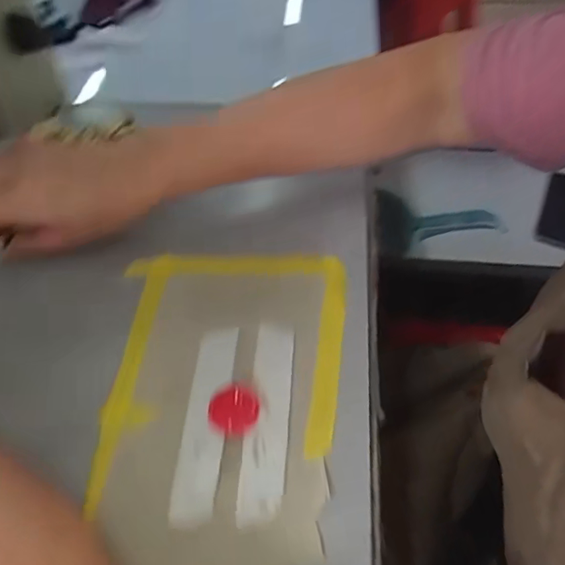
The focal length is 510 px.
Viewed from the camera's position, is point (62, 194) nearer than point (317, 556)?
No

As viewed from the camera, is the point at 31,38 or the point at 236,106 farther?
the point at 31,38

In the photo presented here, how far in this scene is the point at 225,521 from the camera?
25.7 cm

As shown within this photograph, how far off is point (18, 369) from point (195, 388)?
12.6 centimetres

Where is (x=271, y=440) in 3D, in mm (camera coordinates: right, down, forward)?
(-6, 88, 284)

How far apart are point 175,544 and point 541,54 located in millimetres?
330

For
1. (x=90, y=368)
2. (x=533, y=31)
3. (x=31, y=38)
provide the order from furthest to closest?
(x=31, y=38) → (x=90, y=368) → (x=533, y=31)

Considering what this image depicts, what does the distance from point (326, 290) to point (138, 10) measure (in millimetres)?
462

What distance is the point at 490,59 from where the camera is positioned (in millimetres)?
310

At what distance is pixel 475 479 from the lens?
0.39m

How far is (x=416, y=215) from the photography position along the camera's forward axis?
708 mm

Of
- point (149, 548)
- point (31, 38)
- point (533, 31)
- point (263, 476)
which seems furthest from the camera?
point (31, 38)

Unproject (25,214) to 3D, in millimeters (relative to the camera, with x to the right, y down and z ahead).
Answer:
(-165, -44, 327)

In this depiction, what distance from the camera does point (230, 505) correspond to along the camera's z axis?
26.2 cm

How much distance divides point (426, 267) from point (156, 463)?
0.42 meters

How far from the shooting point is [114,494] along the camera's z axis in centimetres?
26.1

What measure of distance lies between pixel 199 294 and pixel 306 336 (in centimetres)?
7.6

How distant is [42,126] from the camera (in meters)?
0.43

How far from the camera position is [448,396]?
1.642ft

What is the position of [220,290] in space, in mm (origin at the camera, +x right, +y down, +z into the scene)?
(-42, 5, 343)

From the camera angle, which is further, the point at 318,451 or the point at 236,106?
the point at 236,106

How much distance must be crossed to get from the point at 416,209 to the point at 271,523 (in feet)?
1.75

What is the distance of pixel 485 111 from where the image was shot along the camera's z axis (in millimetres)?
315
